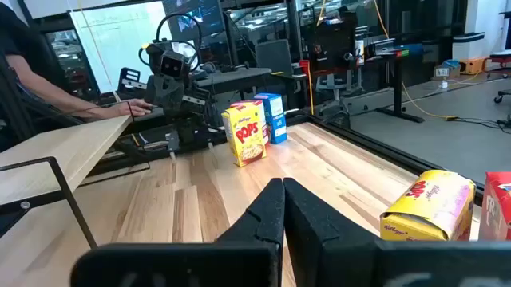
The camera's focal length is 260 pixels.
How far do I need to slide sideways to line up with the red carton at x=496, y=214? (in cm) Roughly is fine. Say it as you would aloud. Right sixteen centimetres.
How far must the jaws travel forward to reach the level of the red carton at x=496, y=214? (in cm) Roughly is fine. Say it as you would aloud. Six centimetres.
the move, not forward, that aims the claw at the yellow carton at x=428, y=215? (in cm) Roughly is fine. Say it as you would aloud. Right ten centimetres, down five centimetres.
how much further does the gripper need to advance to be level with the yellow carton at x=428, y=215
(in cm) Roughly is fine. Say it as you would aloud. Four centimetres.
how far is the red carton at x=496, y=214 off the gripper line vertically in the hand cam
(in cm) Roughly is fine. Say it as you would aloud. Down six centimetres.
